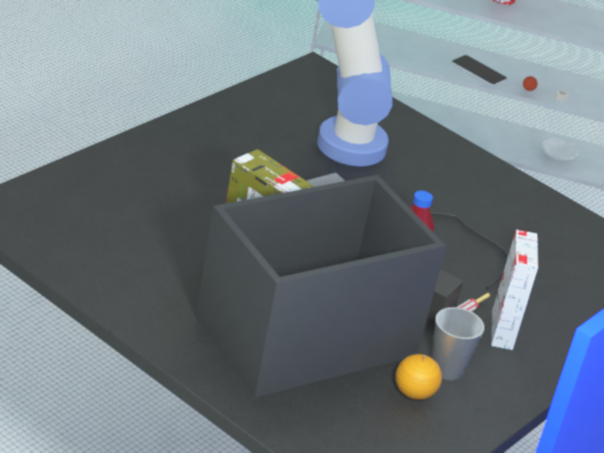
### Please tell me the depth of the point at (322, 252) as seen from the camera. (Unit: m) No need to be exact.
It's about 2.6 m away.

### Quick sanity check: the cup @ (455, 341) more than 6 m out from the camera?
no

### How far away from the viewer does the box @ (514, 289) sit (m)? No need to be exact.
Around 2.5 m.

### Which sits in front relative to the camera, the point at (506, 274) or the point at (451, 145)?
The nearer one is the point at (506, 274).

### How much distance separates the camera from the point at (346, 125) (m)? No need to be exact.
Looks like 3.0 m.

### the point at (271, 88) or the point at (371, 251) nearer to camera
The point at (371, 251) is the nearer one.

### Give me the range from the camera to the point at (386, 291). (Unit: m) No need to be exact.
Somewhere near 2.4 m.

